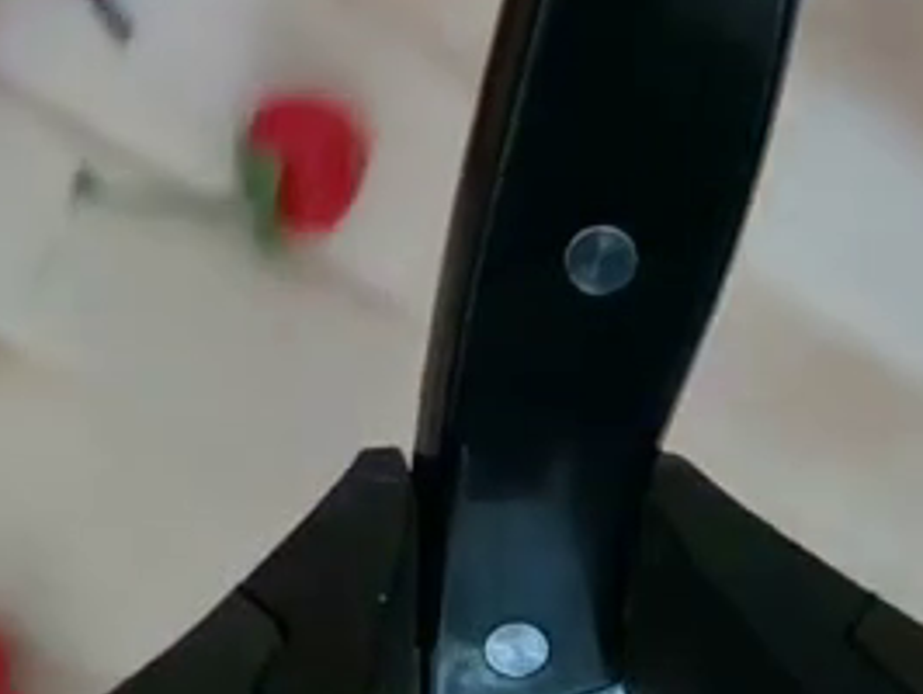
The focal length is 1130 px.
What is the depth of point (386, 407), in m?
0.23
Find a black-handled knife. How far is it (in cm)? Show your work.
Position in the image: (633, 78)
Edges: (465, 170), (738, 236)
Apparent span = √((738 − 465)² + (236 − 170)²) = 281 px
True span ≈ 2.1 cm
Distance from the camera = focal length × true span ÷ apparent span = 1130 × 2.1 ÷ 281 = 8.4 cm
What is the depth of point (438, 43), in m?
0.22
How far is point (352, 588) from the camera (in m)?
0.07
